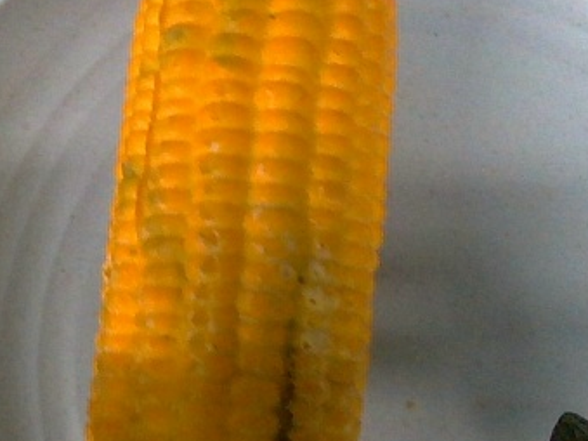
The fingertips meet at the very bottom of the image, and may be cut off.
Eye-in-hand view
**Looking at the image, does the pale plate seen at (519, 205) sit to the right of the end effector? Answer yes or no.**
Yes

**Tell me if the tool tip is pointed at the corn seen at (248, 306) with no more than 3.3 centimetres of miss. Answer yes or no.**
Yes

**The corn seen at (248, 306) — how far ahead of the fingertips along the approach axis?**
Roughly 10 millimetres

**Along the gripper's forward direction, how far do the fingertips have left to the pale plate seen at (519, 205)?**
Roughly 58 millimetres

